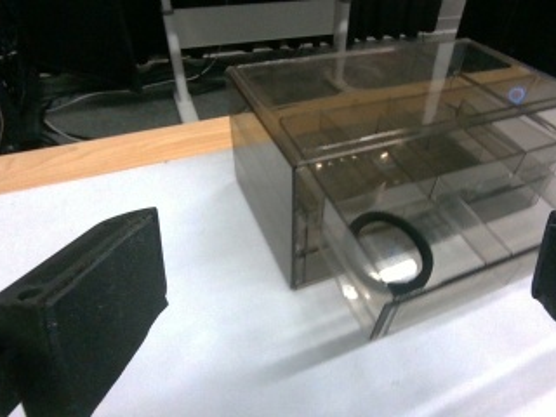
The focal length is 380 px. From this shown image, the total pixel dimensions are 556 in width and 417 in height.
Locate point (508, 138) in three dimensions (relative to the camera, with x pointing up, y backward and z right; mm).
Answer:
(52, -262, 170)

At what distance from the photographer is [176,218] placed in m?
0.311

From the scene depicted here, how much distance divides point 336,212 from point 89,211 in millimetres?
229

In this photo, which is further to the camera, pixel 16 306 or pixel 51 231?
pixel 51 231

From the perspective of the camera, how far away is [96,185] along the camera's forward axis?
1.119 ft

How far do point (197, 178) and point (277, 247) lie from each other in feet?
0.401

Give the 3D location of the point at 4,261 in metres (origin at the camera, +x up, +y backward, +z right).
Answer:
(-0.037, -0.281, -0.190)

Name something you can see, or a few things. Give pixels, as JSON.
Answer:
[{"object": "drawer box", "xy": [414, 148]}, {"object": "black ring", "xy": [393, 251]}]

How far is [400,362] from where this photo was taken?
8.61 inches

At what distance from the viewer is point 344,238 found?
0.561ft

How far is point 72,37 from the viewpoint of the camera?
1561 mm

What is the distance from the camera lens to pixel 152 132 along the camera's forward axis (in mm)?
437

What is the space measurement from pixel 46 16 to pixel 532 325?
1875mm

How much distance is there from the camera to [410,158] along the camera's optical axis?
22.9 centimetres

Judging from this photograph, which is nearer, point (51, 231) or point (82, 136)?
point (51, 231)

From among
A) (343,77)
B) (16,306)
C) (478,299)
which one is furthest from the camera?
(343,77)

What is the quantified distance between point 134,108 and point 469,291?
1774 millimetres

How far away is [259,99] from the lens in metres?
0.238
